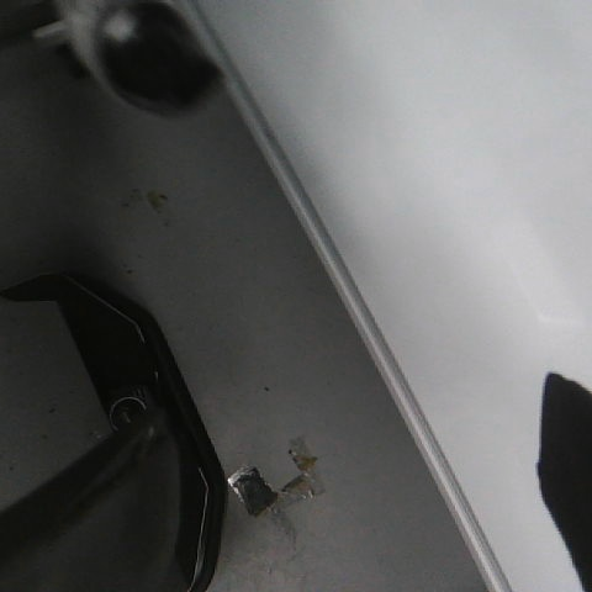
- What up/down adjustment of the end effector, in its own frame, centers it on the blurry dark round knob at <151, 49> in centimeters?
- up: 7.1 cm
- What lateral offset do the fingertips have to make up to be aligned with the blurry dark round knob at <151, 49> in centimeters?
- left: 3.6 cm
- Determine if the end effector, advanced 2 cm along its pointing direction, would still be short of the blurry dark round knob at <151, 49>. Return a boolean.
- false
